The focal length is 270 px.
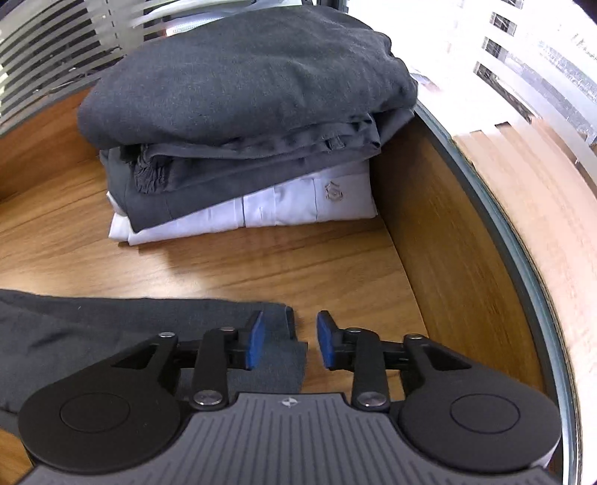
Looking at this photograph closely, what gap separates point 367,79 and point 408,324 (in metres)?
0.211

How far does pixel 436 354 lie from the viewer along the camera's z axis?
0.076 m

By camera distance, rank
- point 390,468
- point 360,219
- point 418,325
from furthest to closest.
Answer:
point 360,219
point 418,325
point 390,468

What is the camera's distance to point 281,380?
214mm

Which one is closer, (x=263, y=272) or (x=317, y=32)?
(x=317, y=32)

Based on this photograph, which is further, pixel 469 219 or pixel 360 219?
pixel 360 219

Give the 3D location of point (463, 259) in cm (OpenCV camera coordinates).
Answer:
(12.9, 0.6, 17.3)

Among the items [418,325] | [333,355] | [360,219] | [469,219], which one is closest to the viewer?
[333,355]

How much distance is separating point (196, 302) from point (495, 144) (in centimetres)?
27.4

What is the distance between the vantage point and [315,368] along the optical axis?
223 millimetres

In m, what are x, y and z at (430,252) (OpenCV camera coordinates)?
(0.124, 0.001, 0.217)

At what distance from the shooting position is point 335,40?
166 millimetres

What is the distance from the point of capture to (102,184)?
34.4 cm

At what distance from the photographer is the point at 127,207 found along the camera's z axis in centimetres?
22.2

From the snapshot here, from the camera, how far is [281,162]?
0.688 ft

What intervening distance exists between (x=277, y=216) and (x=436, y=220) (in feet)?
0.488

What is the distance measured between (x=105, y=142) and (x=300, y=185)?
0.184m

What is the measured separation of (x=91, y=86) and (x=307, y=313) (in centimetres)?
43.1

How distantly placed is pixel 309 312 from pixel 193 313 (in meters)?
0.107

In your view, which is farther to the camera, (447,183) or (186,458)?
(447,183)

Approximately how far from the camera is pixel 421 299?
0.241 meters

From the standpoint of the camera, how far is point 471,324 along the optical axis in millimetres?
168

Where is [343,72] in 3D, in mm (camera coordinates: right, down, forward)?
(38, -119, 154)
